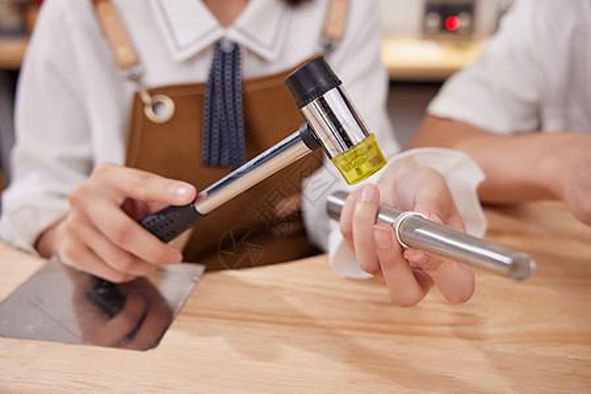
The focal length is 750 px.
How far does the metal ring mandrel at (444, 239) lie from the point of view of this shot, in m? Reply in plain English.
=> The z-distance from the camera to the metal ring mandrel at (444, 239) is 0.592 meters.
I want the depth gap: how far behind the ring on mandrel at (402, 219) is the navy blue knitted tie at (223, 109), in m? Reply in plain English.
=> Along the optical axis, the navy blue knitted tie at (223, 109) is offset behind the ring on mandrel at (402, 219) by 0.402 meters.
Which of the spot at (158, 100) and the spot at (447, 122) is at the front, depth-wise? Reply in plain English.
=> Weighing the spot at (158, 100) against the spot at (447, 122) for camera distance, the nearer is the spot at (158, 100).
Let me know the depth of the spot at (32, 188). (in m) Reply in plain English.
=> The spot at (32, 188) has a depth from the camera of 1.050 meters.
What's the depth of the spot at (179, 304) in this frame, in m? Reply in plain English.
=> The camera is separated from the spot at (179, 304) by 0.827 meters.
